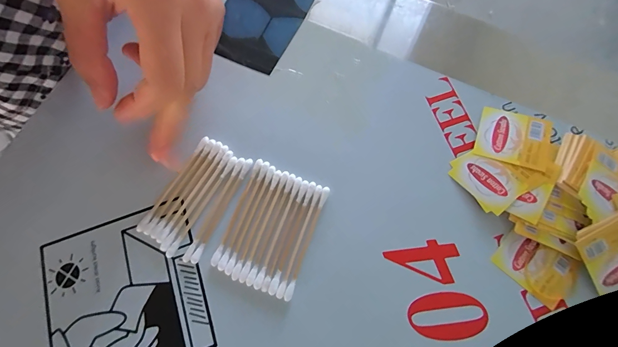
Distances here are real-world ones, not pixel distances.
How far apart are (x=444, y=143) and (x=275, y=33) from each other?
14.8 centimetres

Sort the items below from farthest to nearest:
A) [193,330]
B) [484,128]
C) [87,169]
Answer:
[87,169] → [484,128] → [193,330]

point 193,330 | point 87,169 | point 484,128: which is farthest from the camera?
point 87,169

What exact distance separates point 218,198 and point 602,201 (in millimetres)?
235

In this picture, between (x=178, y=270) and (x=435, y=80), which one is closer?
(x=178, y=270)

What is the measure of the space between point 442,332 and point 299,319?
0.083 meters

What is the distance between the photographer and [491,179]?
0.678 ft

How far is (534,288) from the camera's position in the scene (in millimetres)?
191

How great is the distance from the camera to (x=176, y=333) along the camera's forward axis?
0.608 feet

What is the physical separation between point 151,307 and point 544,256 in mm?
236

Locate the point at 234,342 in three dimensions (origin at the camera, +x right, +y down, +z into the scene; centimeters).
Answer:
(-4.2, 9.6, 18.4)

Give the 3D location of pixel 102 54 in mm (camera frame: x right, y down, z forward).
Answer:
(-109, -63, 171)

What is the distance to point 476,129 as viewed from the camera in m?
0.220

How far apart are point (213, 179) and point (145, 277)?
0.070 metres

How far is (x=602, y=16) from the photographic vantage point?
0.757 metres

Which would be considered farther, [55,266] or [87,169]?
[87,169]

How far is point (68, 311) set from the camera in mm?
188

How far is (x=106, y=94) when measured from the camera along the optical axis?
176 millimetres

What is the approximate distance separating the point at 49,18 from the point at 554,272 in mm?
341

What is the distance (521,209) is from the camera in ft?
0.651

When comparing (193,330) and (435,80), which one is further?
(435,80)

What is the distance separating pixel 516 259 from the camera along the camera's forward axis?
197 mm

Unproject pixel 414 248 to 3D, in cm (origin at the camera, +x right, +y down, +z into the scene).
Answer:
(6.5, 4.6, 19.9)
